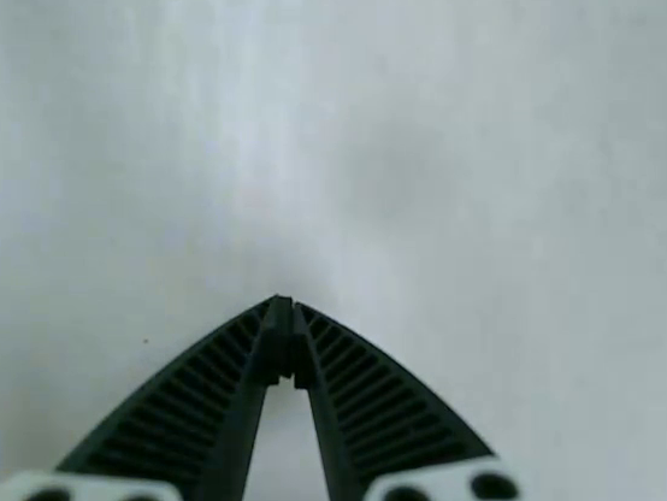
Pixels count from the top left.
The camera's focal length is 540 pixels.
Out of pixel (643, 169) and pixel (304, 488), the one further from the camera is pixel (304, 488).
